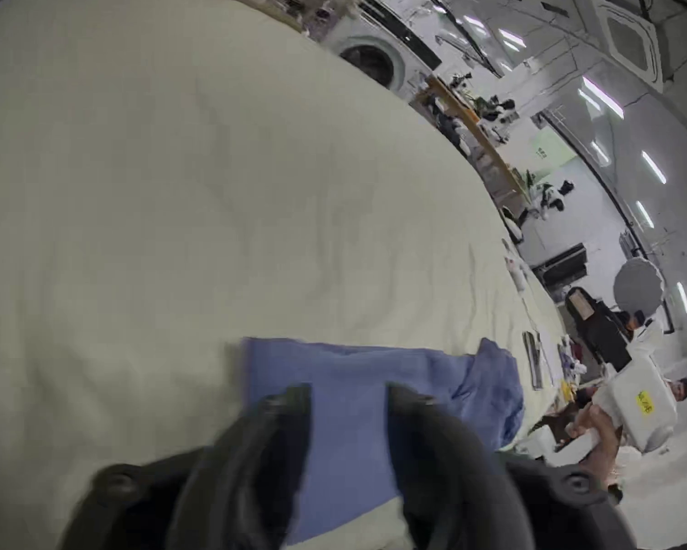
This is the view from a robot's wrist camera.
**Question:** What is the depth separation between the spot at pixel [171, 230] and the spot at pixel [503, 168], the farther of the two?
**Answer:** Roughly 161.2 centimeters.

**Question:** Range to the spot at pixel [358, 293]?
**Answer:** 25.8 centimeters or so.

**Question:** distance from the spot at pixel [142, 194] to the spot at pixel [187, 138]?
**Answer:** Approximately 7.8 centimeters.

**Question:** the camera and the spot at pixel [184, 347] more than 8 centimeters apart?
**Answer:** Yes

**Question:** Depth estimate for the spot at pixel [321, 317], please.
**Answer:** It's roughly 21.6 centimeters from the lens.

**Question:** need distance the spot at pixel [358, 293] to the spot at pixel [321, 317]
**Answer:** Approximately 5.7 centimeters.

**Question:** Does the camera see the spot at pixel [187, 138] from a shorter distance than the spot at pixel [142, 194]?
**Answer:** No

